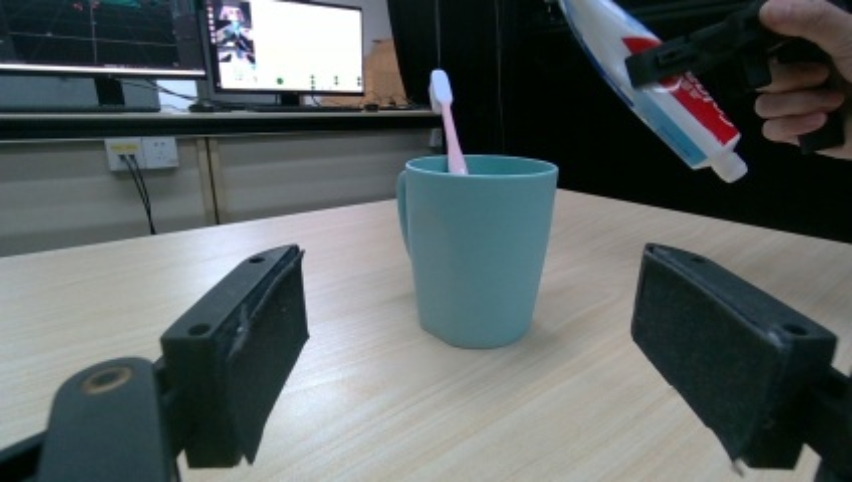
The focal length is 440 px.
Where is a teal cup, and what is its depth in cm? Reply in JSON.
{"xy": [475, 215], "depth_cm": 21.8}
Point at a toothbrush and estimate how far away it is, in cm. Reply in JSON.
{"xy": [439, 85], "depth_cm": 30.2}
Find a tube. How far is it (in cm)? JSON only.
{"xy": [672, 105], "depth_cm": 30.7}
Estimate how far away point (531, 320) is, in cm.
26.7
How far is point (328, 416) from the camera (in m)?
0.196
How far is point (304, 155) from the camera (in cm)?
149.5
